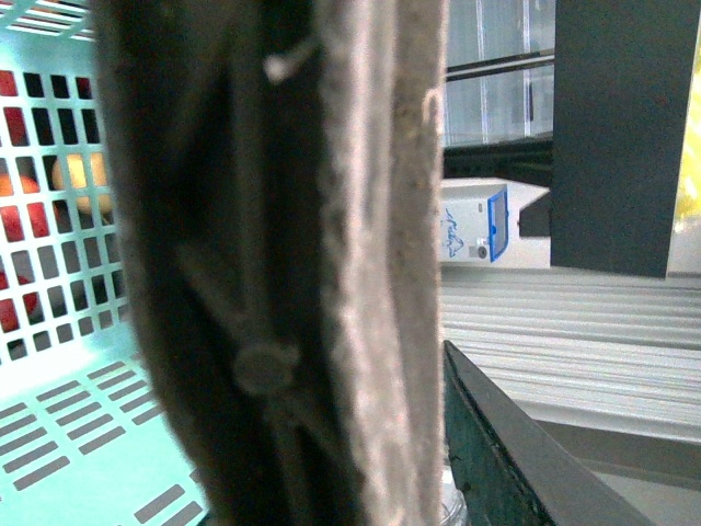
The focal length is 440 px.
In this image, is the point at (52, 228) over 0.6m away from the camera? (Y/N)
N

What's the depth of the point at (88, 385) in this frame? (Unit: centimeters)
It's 28.6cm away.

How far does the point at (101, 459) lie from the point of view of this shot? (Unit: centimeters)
The depth is 23.9cm.

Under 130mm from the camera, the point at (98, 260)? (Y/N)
N

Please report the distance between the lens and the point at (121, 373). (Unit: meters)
It's 0.299m away.

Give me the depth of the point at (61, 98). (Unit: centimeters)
27.1cm from the camera.

